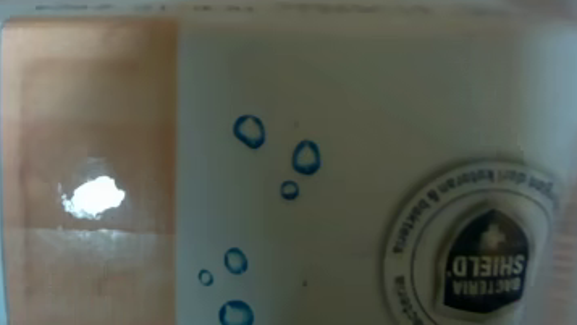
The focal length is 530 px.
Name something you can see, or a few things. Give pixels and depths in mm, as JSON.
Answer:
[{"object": "white box", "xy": [273, 202], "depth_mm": 58}]

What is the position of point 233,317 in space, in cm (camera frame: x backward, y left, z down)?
(-6.2, 0.7, 1.8)

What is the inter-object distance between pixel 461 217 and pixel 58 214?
0.045 meters

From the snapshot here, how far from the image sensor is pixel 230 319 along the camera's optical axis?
6.2 cm

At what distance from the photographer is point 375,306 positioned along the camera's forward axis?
0.202 feet

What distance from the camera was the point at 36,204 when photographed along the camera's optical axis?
0.193ft

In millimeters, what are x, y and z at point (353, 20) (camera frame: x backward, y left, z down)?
(-55, -7, -15)

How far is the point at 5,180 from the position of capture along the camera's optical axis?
5.8 centimetres

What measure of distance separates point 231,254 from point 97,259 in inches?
0.63

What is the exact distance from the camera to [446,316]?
62 millimetres

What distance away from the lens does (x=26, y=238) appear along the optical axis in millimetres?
60

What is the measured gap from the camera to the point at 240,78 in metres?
0.055

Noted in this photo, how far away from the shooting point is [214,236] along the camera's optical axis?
59mm
